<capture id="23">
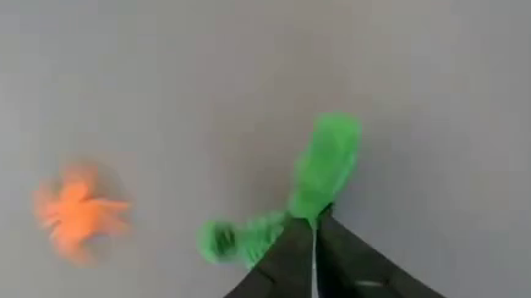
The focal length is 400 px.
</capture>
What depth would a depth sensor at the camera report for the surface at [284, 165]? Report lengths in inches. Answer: 5 in
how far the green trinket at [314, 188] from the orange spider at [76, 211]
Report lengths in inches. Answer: 3 in
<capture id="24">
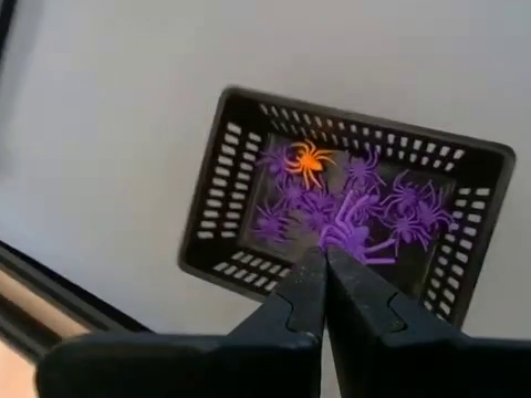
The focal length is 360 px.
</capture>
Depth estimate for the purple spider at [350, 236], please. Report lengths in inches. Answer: 9 in
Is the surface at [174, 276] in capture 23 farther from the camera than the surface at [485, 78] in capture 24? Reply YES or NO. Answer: NO
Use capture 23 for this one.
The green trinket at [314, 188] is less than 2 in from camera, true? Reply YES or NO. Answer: NO
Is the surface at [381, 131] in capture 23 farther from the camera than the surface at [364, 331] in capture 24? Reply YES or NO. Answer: YES
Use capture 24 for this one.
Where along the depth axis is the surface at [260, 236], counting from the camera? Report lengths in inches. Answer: 10 in
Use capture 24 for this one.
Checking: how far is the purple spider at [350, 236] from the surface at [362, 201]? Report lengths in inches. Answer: 1 in
